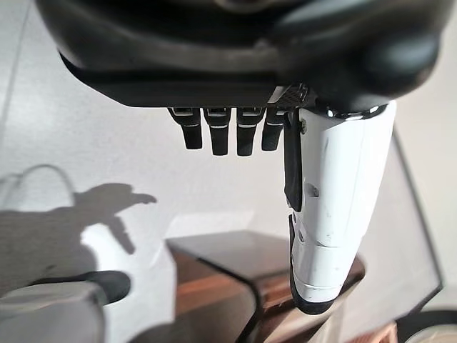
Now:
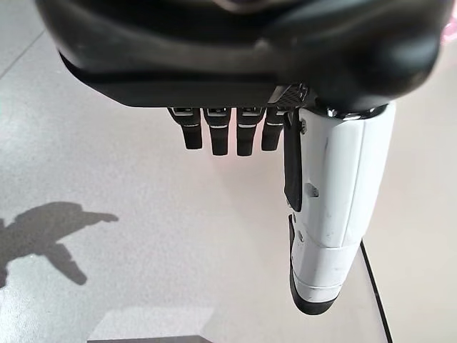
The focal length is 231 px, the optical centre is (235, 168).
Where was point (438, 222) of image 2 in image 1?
out of view
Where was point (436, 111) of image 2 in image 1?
out of view
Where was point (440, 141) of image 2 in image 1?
out of view
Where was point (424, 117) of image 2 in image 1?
out of view
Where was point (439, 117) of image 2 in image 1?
out of view
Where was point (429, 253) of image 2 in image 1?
out of view
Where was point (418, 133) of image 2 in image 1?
out of view
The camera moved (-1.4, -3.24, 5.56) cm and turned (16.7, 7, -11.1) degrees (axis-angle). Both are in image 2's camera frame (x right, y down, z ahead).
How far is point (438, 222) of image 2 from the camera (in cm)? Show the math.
Same point in image 1: out of view, so can't triangulate
Estimated depth ≈ 114.5 cm
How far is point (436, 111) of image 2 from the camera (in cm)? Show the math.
Same point in image 1: out of view, so can't triangulate
Estimated depth ≈ 119.9 cm
